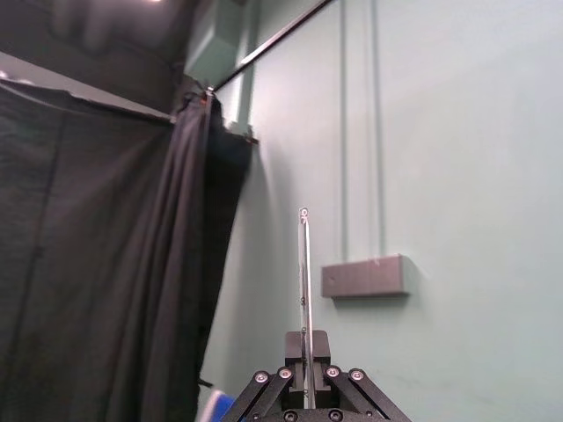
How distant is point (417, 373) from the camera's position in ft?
2.408

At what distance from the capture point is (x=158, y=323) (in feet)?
3.264

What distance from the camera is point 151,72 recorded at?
2950mm

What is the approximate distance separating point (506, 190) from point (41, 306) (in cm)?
133.3

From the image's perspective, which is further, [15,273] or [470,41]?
[15,273]

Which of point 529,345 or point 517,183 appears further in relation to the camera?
point 517,183

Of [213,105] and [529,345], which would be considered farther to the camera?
[213,105]

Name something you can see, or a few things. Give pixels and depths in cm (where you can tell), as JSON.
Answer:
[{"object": "thermometer", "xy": [303, 281]}, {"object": "wall", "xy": [457, 132], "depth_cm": 78.3}]

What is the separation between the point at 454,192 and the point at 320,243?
0.431m

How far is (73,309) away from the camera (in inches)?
44.63

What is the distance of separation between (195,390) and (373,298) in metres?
0.614

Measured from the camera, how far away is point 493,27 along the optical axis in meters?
0.766

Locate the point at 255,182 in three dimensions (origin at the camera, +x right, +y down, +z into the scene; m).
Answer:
(-0.126, -0.146, 1.485)

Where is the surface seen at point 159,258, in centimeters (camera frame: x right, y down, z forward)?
(-39.6, 13.1, 109.4)

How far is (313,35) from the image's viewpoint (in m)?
1.377

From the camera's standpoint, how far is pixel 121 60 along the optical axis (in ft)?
9.310

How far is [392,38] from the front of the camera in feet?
3.337

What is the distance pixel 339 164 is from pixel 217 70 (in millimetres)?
1334
